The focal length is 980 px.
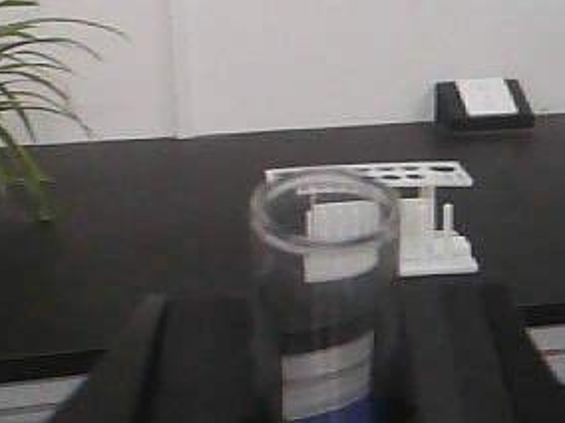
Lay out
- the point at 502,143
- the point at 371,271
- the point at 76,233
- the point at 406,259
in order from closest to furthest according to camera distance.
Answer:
the point at 371,271
the point at 406,259
the point at 76,233
the point at 502,143

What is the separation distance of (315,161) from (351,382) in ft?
4.434

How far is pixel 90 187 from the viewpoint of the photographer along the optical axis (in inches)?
53.21

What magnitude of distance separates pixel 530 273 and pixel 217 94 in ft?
2.321

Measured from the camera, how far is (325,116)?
1633mm

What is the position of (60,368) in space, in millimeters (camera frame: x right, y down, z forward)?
(-197, 139, 907)

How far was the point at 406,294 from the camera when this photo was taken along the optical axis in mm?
107

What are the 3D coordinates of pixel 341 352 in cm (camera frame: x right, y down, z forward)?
(0.6, 1.4, 10.3)

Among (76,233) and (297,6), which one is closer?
(76,233)

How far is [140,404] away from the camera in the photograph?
9.2cm

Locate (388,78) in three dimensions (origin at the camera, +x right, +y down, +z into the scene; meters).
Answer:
(0.178, -0.223, 1.628)

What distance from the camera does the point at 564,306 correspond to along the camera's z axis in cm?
97.6

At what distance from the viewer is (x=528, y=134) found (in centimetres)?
157.2

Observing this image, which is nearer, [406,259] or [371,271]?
[371,271]

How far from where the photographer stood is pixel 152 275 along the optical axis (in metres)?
1.059

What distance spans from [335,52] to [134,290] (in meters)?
0.712

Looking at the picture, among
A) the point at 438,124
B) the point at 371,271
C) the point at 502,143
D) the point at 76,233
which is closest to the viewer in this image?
the point at 371,271

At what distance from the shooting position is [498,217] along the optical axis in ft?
3.949

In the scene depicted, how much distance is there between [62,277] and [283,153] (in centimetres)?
51.0

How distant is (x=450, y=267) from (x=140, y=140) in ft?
2.283

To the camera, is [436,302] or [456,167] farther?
[456,167]

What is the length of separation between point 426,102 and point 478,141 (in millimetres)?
160

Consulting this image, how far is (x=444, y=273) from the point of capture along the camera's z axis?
3.355 ft
